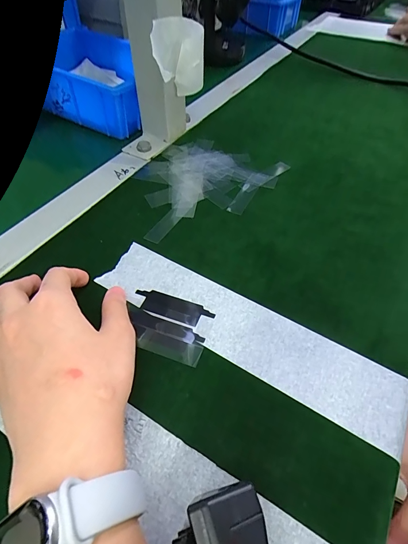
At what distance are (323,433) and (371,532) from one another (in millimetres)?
47

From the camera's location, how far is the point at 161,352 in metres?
0.221

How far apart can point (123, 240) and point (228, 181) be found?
134mm

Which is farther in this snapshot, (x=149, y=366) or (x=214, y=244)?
(x=214, y=244)

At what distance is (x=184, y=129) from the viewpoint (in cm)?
41.2

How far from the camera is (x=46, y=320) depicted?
17.3cm

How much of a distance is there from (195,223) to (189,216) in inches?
0.41

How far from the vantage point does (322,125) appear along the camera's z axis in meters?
0.454

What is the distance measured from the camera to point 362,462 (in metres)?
0.178

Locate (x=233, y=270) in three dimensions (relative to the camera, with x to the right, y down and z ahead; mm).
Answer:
(24, -1, 266)

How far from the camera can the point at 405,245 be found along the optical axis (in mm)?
288

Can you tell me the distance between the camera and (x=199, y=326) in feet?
0.767

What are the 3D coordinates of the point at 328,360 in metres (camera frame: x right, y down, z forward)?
(0.083, 0.059, 0.216)

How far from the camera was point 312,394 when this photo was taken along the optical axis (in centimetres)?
20.2

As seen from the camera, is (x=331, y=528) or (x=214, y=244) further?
(x=214, y=244)

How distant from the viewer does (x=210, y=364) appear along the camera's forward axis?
8.49 inches

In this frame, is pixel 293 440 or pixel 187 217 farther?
pixel 187 217

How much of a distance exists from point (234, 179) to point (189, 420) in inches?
9.94

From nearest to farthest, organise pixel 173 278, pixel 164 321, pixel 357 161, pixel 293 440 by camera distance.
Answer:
1. pixel 293 440
2. pixel 164 321
3. pixel 173 278
4. pixel 357 161

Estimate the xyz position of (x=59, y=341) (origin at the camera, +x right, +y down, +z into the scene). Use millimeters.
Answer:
(-74, 36, 165)

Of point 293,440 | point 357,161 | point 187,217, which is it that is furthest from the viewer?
point 357,161

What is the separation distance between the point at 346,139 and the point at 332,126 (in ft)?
0.131

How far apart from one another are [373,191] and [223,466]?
301 millimetres
